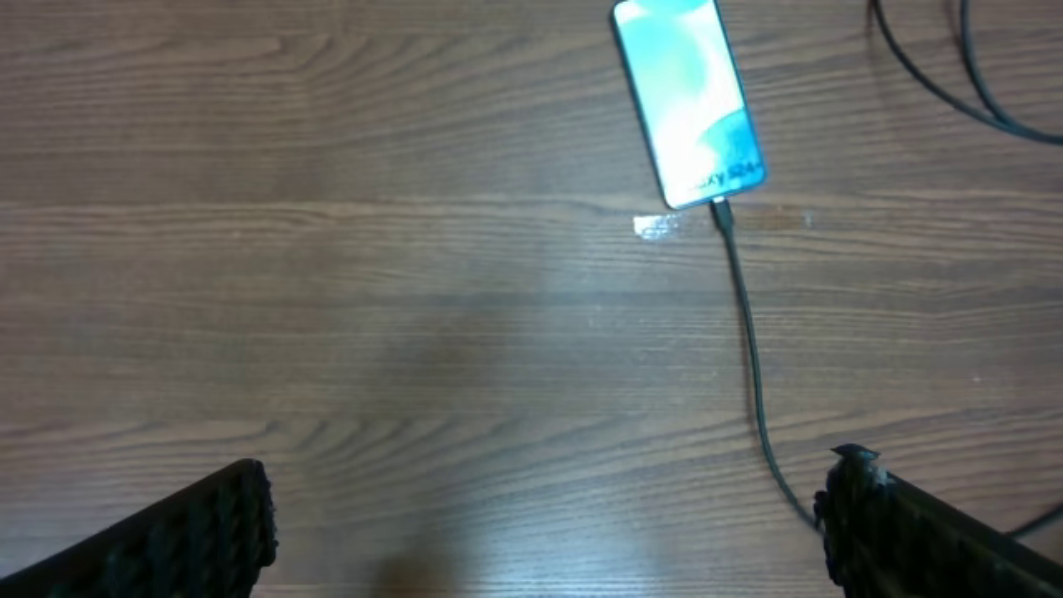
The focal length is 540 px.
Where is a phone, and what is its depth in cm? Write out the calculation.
Location: (670, 30)
Endpoints: (639, 108), (740, 79)
Size in the image = sqrt((740 - 639)**2 + (108 - 79)**2) = 105 px
Physical size ~ 7.6 cm
Depth = focal length * physical size / size in the image = 540 * 7.6 / 105 = 39.1 cm
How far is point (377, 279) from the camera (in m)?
0.397
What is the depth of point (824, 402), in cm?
39.9
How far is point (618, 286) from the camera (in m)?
0.398
